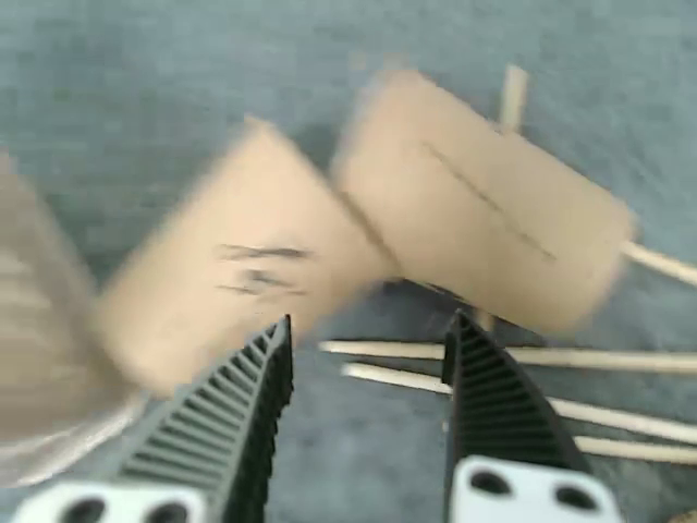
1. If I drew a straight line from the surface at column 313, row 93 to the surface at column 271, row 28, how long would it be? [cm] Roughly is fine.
4 centimeters
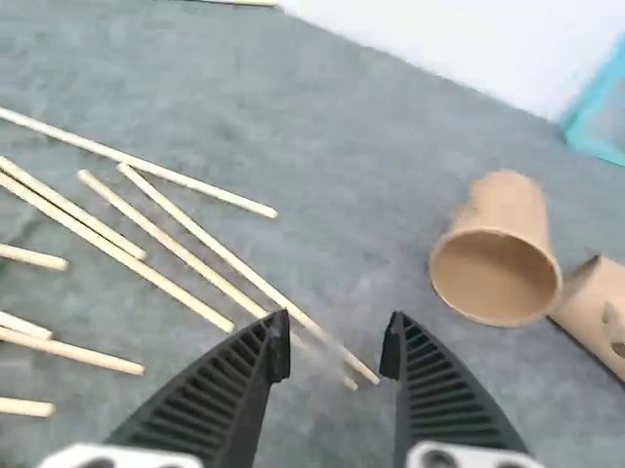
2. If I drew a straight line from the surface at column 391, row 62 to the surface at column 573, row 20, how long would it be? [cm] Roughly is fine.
19 centimeters
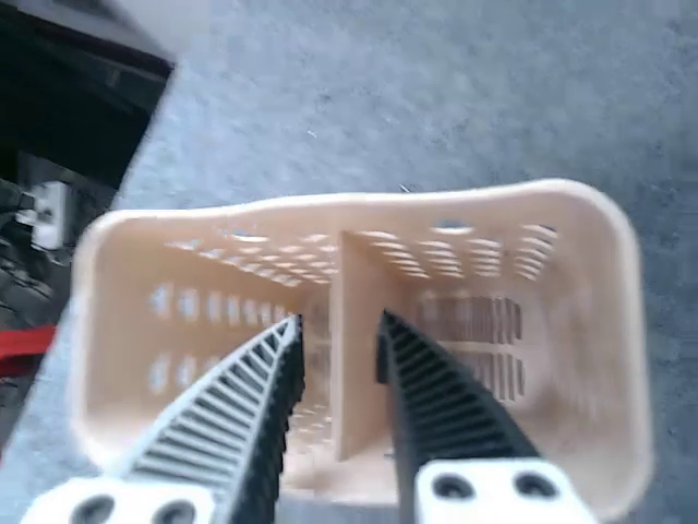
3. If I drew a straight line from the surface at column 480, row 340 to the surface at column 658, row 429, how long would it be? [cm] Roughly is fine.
10 centimeters
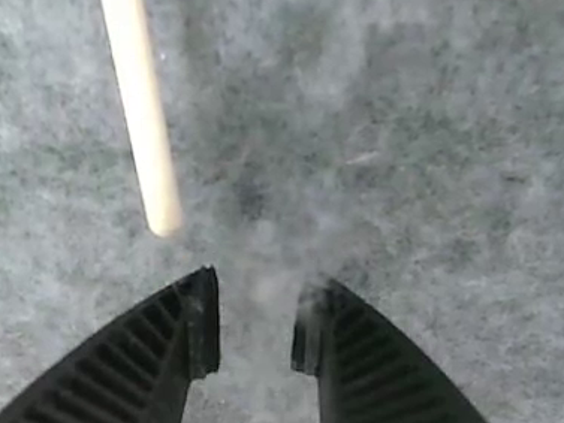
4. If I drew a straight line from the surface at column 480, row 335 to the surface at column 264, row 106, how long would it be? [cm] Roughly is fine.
6 centimeters
